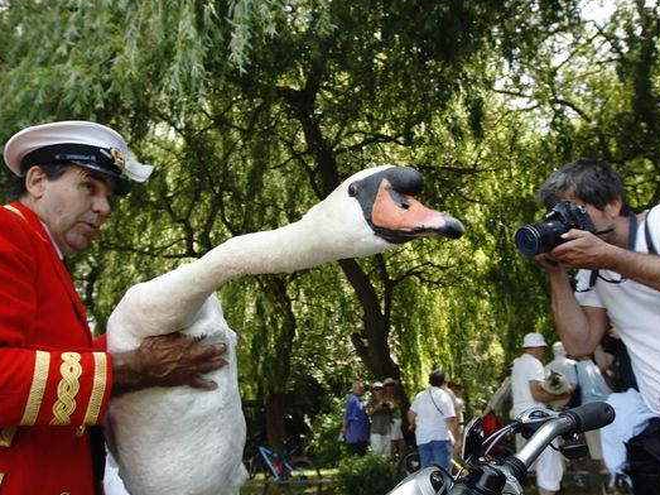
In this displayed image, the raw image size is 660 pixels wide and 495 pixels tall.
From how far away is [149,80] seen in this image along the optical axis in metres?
6.07

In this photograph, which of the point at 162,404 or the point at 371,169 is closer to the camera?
the point at 371,169

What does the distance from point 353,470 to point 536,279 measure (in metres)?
3.31

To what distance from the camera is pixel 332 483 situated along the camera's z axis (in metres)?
11.4

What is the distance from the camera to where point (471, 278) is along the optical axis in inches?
454

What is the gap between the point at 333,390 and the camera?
789 inches

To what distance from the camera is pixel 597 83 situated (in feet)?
30.7

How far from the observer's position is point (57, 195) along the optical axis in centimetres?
203

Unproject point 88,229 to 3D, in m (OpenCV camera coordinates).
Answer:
(-0.61, -0.05, 2.08)

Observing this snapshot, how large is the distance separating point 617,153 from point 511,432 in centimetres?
787

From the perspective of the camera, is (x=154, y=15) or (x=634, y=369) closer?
(x=634, y=369)

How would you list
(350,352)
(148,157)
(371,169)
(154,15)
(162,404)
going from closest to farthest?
(371,169) < (162,404) < (154,15) < (148,157) < (350,352)

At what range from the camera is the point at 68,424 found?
5.56ft

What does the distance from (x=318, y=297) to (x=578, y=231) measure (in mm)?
10322

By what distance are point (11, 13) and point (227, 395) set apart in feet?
19.4

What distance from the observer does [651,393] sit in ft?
7.63

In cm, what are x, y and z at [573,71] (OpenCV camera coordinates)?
(285, -206, 944)

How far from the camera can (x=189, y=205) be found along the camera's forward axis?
10.2 m

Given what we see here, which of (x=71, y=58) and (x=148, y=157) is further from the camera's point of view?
(x=148, y=157)

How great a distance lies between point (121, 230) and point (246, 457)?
5.13 meters

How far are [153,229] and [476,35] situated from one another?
4916 mm

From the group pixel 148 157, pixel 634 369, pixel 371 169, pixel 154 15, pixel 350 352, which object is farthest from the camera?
pixel 350 352

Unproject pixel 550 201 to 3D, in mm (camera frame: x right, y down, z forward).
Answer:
(717, -150, 2626)
